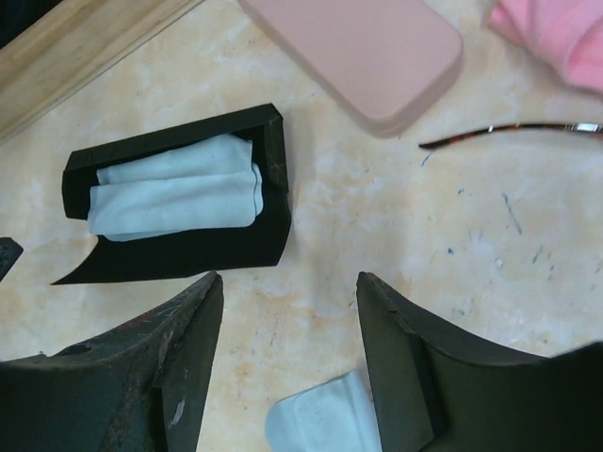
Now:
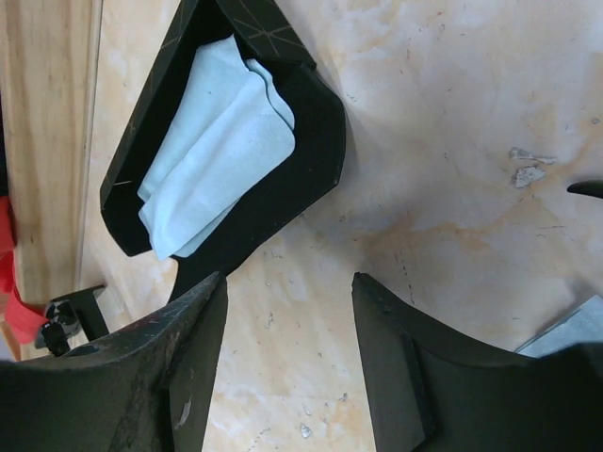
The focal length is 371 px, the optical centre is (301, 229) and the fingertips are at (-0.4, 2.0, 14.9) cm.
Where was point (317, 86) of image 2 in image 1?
[285, 204]
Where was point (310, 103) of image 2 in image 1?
[275, 210]
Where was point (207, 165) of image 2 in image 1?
[183, 197]
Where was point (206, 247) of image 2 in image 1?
[141, 245]
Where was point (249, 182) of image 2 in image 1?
[207, 225]
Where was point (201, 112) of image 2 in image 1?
[196, 162]
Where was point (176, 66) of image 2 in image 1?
[206, 127]
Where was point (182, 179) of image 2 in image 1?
[154, 192]
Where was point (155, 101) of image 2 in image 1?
[172, 130]
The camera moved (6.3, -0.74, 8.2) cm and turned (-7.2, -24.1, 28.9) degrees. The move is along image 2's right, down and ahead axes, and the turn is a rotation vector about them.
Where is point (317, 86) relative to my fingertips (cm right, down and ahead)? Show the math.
Match in image 1: (285, 204)
Lens distortion: small
Without the rotation = (285, 204) rotated by (7.2, 24.1, -28.9) degrees = (418, 125)
Shift in x = 418 - 317 = 101 px
Pixels from centre = 418 - 301 = 117 px
Depth = (focal length * move right - pixels from centre * move ahead) / shift = (371 * 6.3 - 117 * 8.2) / 101 = (2337.3 - 959.4) / 101 = 1377.9 / 101 = 13.6 cm
Right of the camera = (x - centre x) * depth / focal length = (317 - 301) * 13.6 / 371 = 0.6 cm
Down from the camera = (y - centre y) * depth / focal length = (86 - 229) * 13.6 / 371 = -5.2 cm
From the fingertips = (right, down, depth) - fingertips = (0.6, -5.2, 13.6) - (-0.4, 2.0, 14.9) = (1.0, -7.2, -1.3) cm
If I closed now, would that point be between the fingertips? no
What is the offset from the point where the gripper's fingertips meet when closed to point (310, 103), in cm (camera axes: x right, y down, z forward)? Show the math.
Match in image 1: (275, 210)
Lens distortion: small
Without the rotation = (275, 210) rotated by (7.2, 24.1, -28.9) degrees = (411, 137)
Shift in x = 411 - 310 = 101 px
Pixels from centre = 411 - 301 = 110 px
Depth = (focal length * move right - pixels from centre * move ahead) / shift = (371 * 6.3 - 110 * 8.2) / 101 = (2337.3 - 902) / 101 = 1435.3 / 101 = 14.2 cm
Right of the camera = (x - centre x) * depth / focal length = (310 - 301) * 14.2 / 371 = 0.3 cm
Down from the camera = (y - centre y) * depth / focal length = (103 - 229) * 14.2 / 371 = -4.8 cm
From the fingertips = (right, down, depth) - fingertips = (0.3, -4.8, 14.2) - (-0.4, 2.0, 14.9) = (0.7, -6.8, -0.7) cm
If I closed now, would that point be between the fingertips? no
